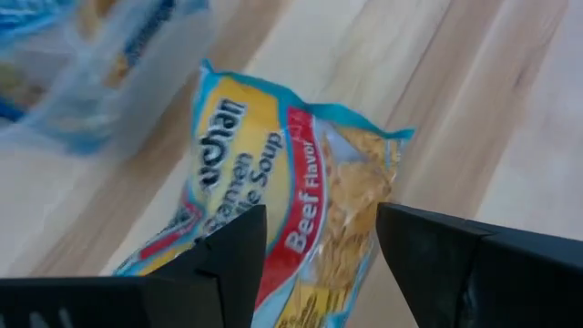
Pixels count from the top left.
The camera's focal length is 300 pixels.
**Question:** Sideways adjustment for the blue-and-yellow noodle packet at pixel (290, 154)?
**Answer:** 12 millimetres left

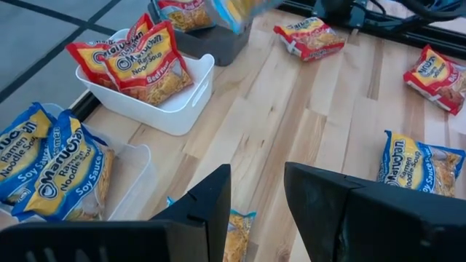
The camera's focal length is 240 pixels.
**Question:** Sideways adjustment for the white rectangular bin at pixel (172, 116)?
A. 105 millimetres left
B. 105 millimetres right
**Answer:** A

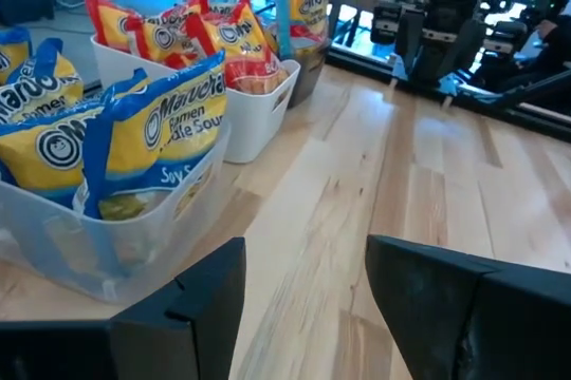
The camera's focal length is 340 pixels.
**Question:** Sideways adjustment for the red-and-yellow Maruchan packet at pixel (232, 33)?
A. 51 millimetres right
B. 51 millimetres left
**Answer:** B

